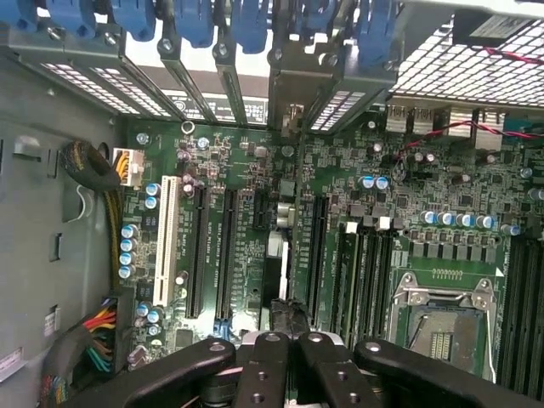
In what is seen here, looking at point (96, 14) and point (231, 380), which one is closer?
point (231, 380)

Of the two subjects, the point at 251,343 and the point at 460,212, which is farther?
the point at 460,212

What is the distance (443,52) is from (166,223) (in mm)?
179

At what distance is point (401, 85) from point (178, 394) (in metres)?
0.18

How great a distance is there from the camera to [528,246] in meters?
0.23

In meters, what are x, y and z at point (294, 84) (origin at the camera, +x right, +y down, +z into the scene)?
(0.010, -0.051, 0.138)

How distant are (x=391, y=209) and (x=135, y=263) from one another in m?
0.18

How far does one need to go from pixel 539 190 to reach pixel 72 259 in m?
0.31

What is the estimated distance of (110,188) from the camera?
0.18 metres

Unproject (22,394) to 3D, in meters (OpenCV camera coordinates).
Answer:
(-0.115, 0.087, 0.154)

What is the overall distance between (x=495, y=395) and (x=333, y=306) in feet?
0.52

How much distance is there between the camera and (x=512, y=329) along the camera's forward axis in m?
0.24

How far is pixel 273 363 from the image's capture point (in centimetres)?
9.3

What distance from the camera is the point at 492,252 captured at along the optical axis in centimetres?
23.1

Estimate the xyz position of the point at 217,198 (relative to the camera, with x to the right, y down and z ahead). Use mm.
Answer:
(-37, -7, 231)

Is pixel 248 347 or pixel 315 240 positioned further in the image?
pixel 315 240

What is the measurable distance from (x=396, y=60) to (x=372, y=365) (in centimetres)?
10.5

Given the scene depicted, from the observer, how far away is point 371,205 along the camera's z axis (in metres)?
0.23

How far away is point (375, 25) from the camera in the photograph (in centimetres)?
10.8

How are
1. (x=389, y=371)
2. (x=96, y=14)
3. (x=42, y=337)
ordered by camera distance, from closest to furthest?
(x=389, y=371) < (x=96, y=14) < (x=42, y=337)

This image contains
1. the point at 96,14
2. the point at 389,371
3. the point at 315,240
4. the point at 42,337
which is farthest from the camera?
the point at 315,240

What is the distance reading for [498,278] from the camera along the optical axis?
23.7cm

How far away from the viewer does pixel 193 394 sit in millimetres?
91
